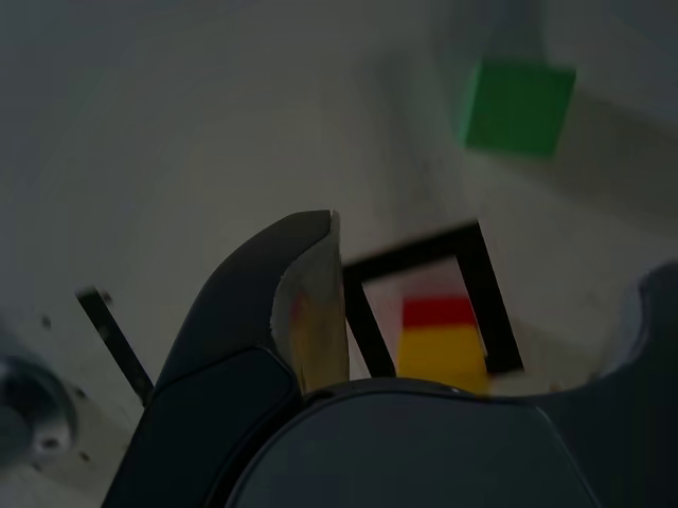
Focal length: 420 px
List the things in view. Gripper, green block, red block, yellow block, black square outline, black strip, round metallic object
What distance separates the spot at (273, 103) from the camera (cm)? The depth is 23.8 cm.
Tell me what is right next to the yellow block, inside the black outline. A red block
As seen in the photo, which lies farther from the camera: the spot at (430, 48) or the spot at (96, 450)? The spot at (96, 450), by depth.
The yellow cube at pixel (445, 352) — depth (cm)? The depth is 21.0 cm.
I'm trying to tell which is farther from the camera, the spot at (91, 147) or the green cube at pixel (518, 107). I'd go with the spot at (91, 147).
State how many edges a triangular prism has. A triangular prism has nine edges.
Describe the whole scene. A dark gripper reaches over a pale, dimly lit surface with a few small dark specks on it. Red and yellow blocks sit within a black square outline near the gripper's fingers, and a green block sits apart from them. A round metallic object is partly visible at the left edge.
